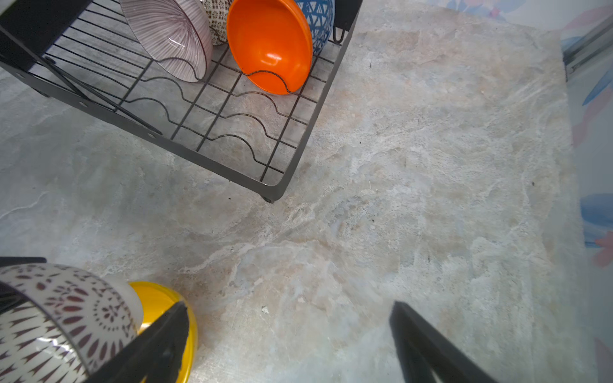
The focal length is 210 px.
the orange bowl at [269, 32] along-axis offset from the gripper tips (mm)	261
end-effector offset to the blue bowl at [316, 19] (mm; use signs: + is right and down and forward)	[35, -145, 253]
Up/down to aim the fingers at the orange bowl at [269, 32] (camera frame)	up
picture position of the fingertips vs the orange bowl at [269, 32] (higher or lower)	lower
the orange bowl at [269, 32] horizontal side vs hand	left
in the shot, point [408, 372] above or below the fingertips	below
